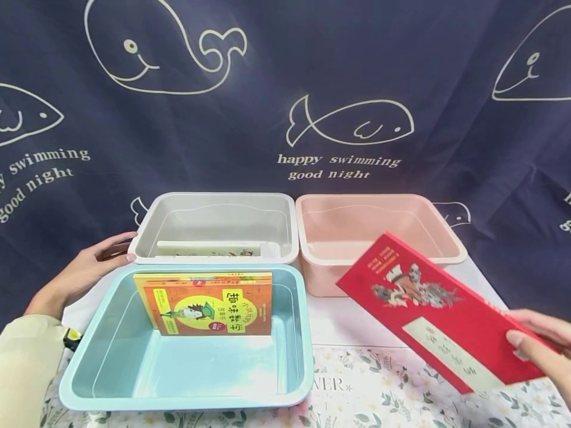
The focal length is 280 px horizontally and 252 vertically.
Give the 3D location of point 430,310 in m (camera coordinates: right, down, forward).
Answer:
(0.193, 0.143, 0.376)

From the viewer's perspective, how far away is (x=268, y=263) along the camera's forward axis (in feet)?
1.661

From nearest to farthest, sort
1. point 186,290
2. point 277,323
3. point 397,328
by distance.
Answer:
point 397,328, point 186,290, point 277,323

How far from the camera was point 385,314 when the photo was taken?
1.430ft

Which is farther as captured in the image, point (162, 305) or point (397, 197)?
point (397, 197)

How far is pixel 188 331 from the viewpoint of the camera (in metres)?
0.549

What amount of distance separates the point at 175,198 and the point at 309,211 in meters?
0.324

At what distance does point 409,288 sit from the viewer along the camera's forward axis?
1.253ft

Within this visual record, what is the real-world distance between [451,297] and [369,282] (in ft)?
0.356

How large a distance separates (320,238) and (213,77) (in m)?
0.500

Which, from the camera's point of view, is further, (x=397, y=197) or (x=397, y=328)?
(x=397, y=197)

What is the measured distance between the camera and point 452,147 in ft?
1.849

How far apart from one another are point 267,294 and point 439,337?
0.269 m

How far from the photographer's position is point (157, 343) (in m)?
0.536

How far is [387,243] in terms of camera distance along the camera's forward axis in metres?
0.370

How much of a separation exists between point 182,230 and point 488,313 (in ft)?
2.105

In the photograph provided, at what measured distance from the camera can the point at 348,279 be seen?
1.464ft

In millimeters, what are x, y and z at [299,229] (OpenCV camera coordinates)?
(29, 37, 576)

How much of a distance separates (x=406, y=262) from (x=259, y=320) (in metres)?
0.313

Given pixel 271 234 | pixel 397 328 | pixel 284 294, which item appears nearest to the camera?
pixel 397 328

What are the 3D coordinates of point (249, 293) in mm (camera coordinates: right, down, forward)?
(-65, 157, 495)

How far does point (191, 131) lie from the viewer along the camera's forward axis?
524 millimetres

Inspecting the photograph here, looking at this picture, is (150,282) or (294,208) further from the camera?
(294,208)
